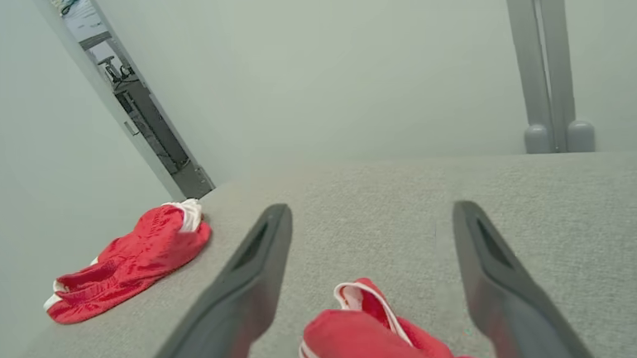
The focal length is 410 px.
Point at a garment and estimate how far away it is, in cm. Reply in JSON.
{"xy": [145, 255], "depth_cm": 45.3}
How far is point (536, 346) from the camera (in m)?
0.07
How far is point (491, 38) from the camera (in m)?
0.65
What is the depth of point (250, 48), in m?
0.90
